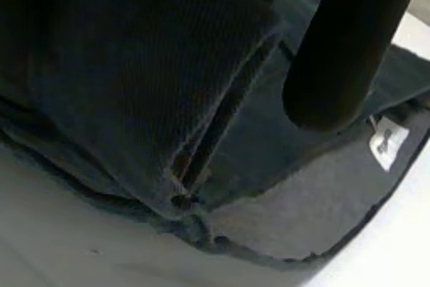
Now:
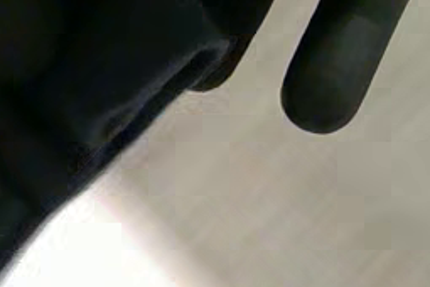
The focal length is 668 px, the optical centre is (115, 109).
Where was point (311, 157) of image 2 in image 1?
out of view
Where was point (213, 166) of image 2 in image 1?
out of view
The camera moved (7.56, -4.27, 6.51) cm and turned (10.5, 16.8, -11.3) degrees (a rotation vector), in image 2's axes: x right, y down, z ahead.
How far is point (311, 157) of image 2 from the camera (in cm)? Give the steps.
In image 1: out of view, so can't triangulate
Depth by eye ≈ 57.6 cm
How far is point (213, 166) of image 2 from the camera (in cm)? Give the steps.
In image 1: out of view, so can't triangulate
Depth by eye ≈ 60.2 cm
